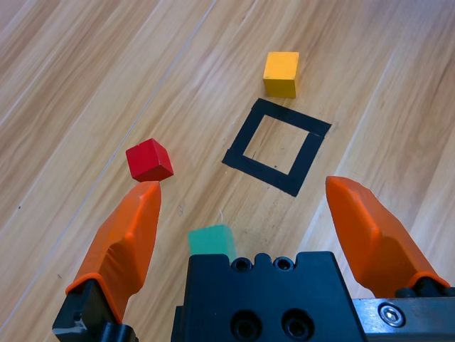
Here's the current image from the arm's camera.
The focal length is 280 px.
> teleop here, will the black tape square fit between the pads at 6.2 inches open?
yes
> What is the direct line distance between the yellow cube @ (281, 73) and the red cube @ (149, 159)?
7.5 inches
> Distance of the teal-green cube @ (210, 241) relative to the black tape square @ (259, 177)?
4.0 inches
